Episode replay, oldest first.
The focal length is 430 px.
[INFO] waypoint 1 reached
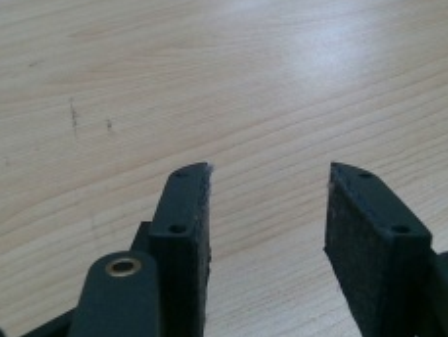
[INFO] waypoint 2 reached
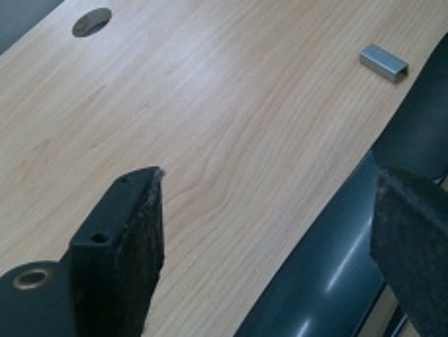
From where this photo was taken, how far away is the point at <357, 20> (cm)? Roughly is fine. 34 cm
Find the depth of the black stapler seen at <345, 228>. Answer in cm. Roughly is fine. 15 cm
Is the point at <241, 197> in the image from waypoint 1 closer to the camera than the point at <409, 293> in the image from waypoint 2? Nope
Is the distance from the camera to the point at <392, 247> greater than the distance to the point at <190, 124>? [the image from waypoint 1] Nope
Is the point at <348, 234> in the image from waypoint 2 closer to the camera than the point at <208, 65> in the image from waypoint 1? Yep
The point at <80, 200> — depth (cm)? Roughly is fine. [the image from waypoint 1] 23 cm
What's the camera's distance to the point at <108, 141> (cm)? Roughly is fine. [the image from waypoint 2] 35 cm
